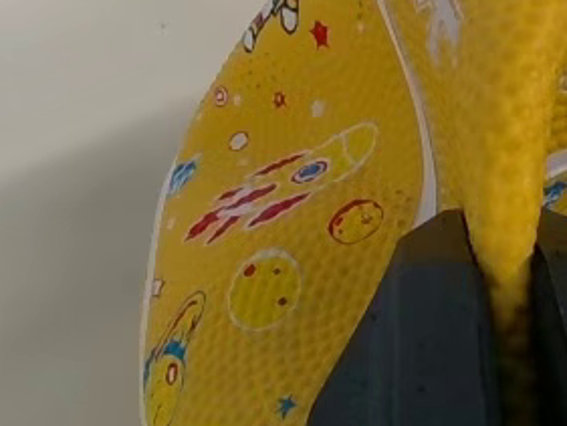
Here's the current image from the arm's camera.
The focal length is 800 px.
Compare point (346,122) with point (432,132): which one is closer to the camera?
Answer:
Point (432,132) sits closer.
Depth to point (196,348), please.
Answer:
About 13.2 cm from the camera.
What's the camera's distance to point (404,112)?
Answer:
Point (404,112) sits about 12.3 cm away.
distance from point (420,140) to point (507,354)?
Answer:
Around 4.7 cm.
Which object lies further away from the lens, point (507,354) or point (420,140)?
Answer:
I'd go with point (420,140).
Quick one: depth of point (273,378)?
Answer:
About 11.5 cm.
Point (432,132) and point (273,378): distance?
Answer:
Close to 4.1 cm.
